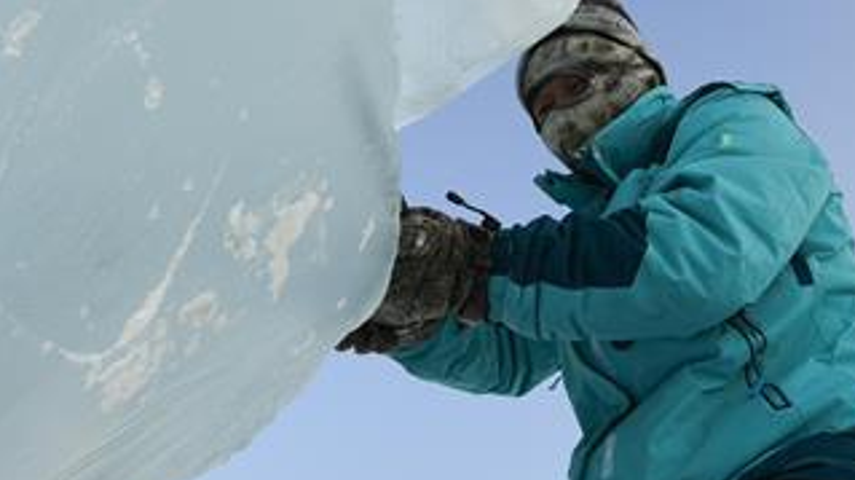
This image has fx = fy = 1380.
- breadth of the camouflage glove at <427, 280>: 0.12 meters
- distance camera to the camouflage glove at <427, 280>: 1.64 meters
